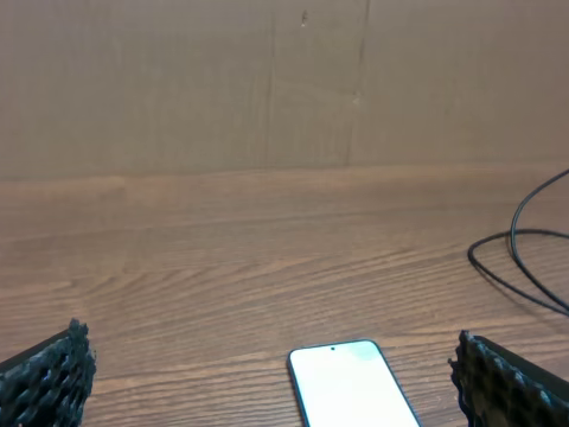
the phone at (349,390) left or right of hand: right
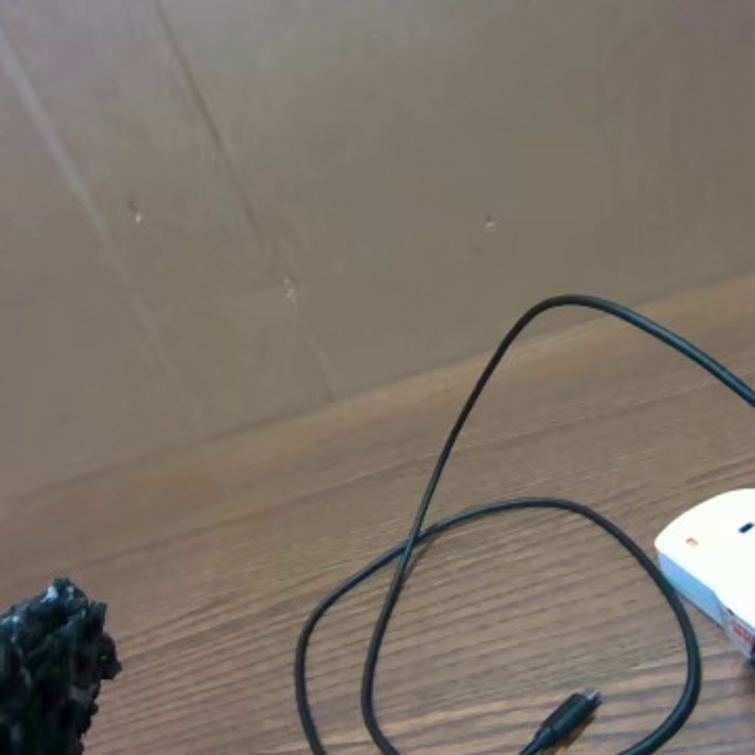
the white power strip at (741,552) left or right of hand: right
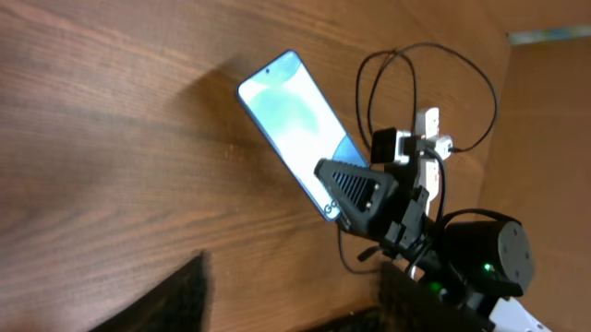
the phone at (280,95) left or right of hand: left
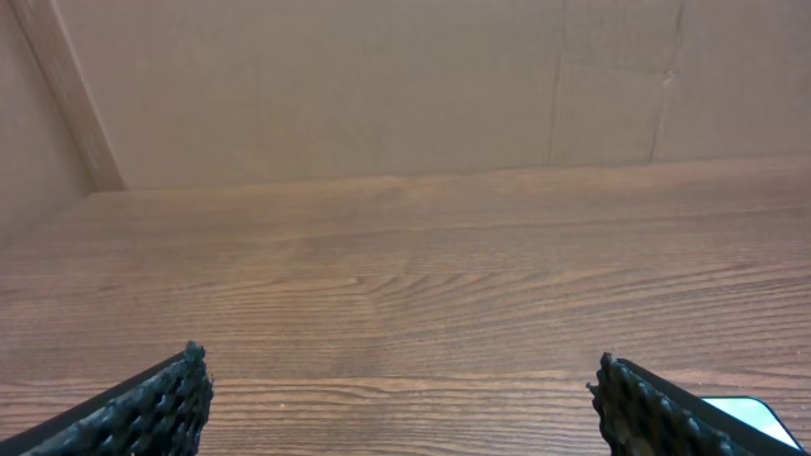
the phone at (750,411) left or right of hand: right
